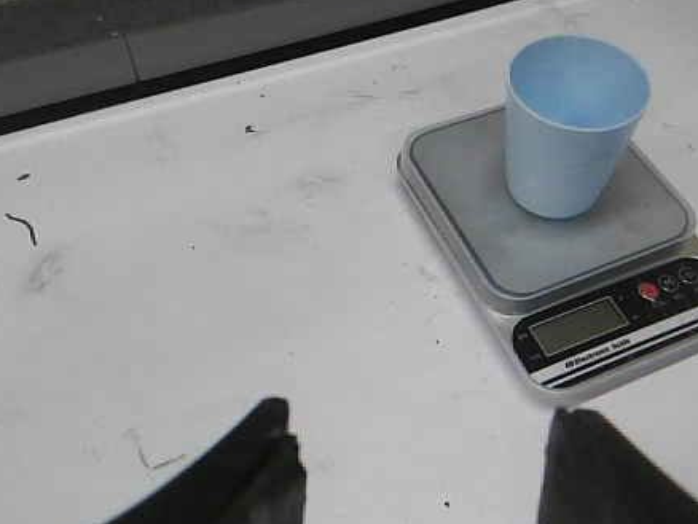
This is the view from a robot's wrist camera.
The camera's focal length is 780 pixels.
**Longest visible extent of the cup?
(a) 9.9 cm
(b) 5.9 cm**
(a)

**How wide is the cup, for grasping purposes?
(a) 6.8 cm
(b) 3.4 cm**
(a)

**Depth of the cup from the viewer?
(a) 30.2 cm
(b) 45.0 cm**
(b)

